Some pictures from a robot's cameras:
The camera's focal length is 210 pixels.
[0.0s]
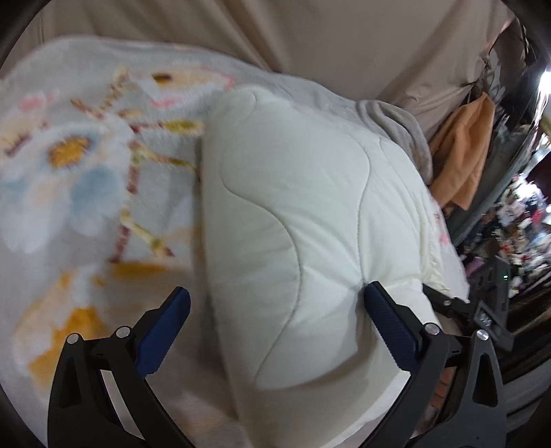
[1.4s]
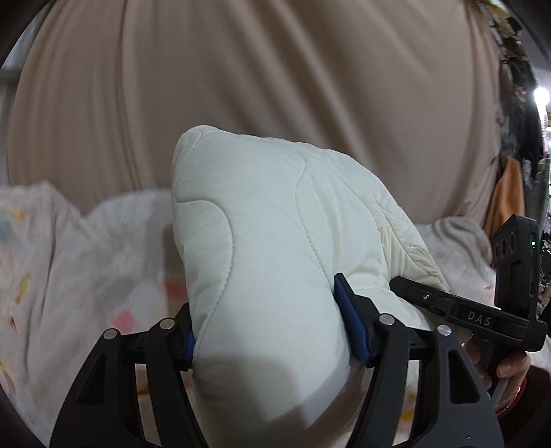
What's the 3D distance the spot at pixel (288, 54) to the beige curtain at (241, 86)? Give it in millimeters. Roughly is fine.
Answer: Approx. 94 mm
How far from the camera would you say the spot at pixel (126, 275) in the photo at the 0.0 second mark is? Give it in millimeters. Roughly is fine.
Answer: Approx. 127 mm
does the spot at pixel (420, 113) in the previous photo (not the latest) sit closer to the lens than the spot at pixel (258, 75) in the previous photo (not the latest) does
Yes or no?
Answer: No
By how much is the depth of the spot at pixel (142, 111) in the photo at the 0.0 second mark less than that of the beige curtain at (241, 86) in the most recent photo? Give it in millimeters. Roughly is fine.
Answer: 61 mm
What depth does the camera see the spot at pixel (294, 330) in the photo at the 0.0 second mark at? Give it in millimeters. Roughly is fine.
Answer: Approx. 88 mm
